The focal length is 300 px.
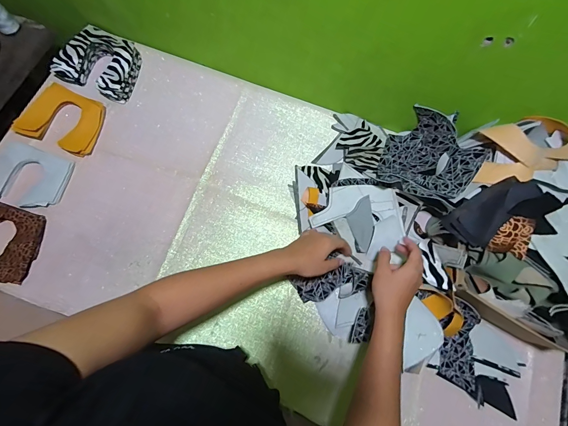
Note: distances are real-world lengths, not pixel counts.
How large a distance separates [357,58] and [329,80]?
0.250 feet

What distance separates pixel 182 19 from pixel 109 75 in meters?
0.204

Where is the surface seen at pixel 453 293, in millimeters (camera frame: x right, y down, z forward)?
(279, 133, 500)

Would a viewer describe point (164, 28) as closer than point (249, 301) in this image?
No

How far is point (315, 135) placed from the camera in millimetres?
671

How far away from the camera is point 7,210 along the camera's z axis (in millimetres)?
570

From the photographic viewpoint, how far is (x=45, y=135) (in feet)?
2.038

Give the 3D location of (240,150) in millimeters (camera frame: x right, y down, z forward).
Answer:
(-97, -140, 656)

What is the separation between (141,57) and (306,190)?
0.519 m

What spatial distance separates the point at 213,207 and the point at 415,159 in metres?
0.435

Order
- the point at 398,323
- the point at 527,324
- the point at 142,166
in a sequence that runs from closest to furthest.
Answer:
1. the point at 398,323
2. the point at 527,324
3. the point at 142,166

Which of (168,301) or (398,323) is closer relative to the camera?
(168,301)

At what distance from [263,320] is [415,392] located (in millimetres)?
306

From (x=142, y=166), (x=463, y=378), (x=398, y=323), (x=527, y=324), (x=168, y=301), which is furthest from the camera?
(x=142, y=166)

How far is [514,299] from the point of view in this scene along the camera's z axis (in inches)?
19.01

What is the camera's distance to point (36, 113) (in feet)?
2.054

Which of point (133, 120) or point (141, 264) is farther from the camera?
point (133, 120)

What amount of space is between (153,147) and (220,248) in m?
0.276

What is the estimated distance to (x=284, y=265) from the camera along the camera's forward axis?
450 millimetres

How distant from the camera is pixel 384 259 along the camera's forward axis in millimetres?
477

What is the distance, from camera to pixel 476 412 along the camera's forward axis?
0.539 metres

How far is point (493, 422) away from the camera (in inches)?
21.13

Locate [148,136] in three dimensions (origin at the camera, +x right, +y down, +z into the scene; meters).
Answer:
(-0.304, -0.172, 0.656)
